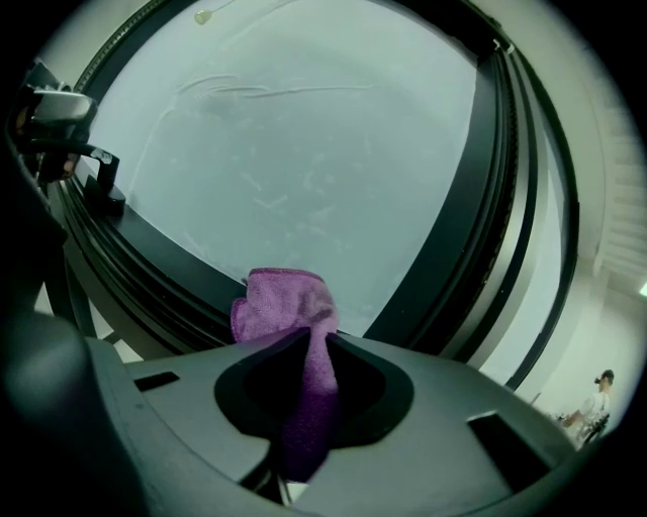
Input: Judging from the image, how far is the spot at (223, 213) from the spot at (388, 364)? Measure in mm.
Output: It comes to 181 mm.
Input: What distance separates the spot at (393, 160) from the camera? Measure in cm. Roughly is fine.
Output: It's about 14 cm away.
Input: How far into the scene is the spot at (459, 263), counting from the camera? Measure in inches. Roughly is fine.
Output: The spot at (459, 263) sits about 4 in away.
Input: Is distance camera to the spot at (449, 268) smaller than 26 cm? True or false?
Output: True.
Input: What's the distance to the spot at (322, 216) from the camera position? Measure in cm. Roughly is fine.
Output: Close to 15 cm.
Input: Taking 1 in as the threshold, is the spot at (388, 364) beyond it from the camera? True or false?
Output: True.
